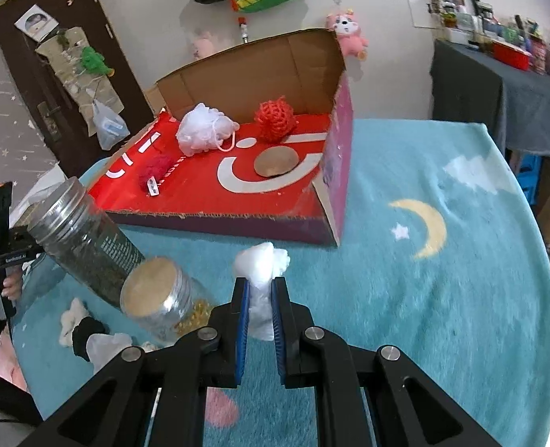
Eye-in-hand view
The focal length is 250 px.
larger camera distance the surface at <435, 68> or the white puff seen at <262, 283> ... surface at <435, 68>
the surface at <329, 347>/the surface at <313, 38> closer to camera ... surface at <329, 347>
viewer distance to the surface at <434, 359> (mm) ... 110
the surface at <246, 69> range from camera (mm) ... 338
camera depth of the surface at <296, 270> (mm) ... 187
